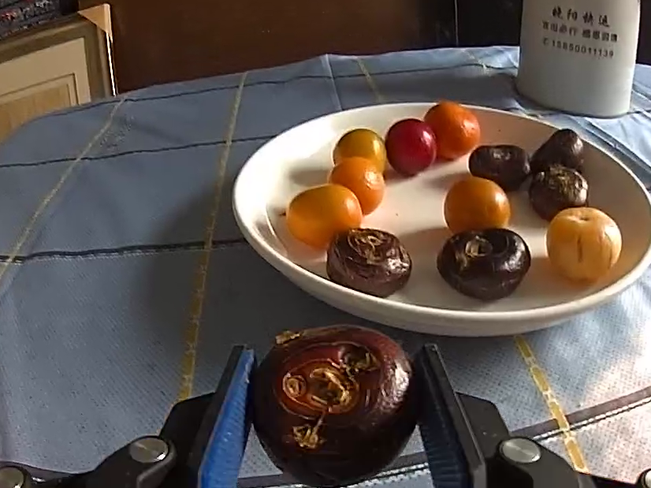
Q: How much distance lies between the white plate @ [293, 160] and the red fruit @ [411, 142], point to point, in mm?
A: 83 millimeters
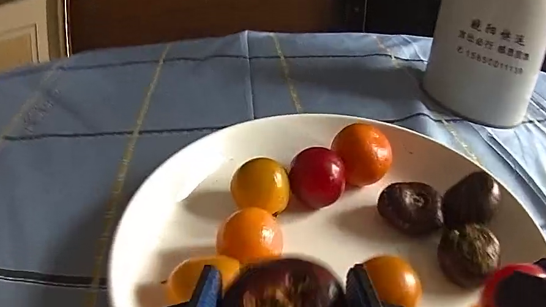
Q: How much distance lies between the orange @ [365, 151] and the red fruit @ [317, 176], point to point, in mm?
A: 42 millimeters
